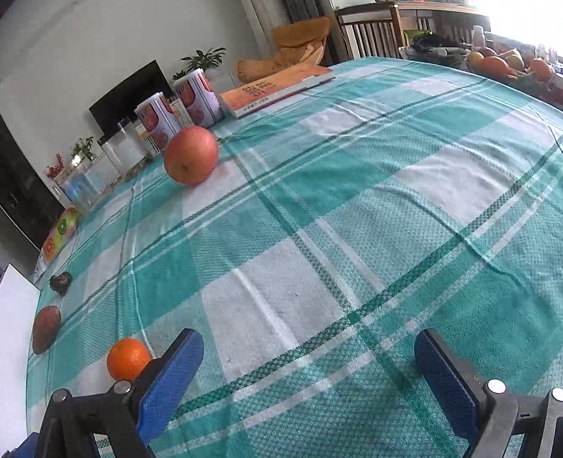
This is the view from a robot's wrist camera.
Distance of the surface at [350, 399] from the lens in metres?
0.095
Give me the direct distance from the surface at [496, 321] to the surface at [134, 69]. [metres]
3.022
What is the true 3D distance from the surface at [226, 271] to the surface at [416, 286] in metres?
0.126
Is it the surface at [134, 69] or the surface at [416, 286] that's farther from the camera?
surface at [134, 69]
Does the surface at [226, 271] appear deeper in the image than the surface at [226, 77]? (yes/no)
no
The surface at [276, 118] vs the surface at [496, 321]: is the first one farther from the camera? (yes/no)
yes
